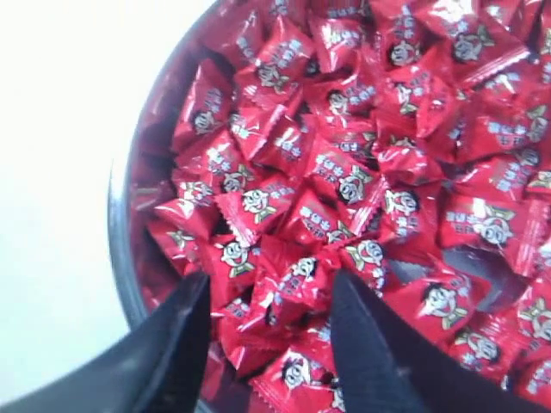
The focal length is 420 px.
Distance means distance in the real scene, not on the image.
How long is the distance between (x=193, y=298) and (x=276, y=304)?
0.080m

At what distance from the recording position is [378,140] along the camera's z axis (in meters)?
0.181

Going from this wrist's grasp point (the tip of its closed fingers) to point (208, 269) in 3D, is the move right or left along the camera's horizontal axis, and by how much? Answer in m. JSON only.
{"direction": "left", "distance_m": 0.027}

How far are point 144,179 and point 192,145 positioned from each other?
2.7 centimetres

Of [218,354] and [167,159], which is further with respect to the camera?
[167,159]

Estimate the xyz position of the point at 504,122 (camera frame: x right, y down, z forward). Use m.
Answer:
(0.091, -0.026, 0.170)

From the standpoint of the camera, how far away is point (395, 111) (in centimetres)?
19.0

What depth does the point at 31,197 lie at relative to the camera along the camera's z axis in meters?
0.233

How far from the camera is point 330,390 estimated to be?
160mm

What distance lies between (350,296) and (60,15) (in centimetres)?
25.2

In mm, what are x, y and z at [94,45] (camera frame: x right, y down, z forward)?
(-104, -83, 248)

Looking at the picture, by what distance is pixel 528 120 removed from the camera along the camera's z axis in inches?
6.57

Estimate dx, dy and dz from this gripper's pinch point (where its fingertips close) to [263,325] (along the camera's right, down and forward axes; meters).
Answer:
(-0.004, 0.024, 0.052)

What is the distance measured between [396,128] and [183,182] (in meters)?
0.099

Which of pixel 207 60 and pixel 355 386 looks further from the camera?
pixel 207 60

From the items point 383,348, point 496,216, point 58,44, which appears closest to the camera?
point 383,348

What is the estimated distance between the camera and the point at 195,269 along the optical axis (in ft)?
0.593

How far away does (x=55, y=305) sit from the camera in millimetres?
216

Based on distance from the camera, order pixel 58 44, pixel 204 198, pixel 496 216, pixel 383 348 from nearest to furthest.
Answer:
pixel 383 348 → pixel 496 216 → pixel 204 198 → pixel 58 44

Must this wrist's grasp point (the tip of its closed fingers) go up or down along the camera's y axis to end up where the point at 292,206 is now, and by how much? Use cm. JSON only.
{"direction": "up", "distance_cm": 2.4}

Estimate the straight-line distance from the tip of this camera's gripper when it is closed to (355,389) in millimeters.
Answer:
34

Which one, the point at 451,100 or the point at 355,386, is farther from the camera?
the point at 451,100

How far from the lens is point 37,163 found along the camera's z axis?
0.237 meters

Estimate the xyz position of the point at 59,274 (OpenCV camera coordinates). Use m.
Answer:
(-0.110, 0.044, 0.219)

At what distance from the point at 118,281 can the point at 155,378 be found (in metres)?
0.112

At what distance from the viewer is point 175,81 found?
0.200 m

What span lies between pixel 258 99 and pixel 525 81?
11.4 cm
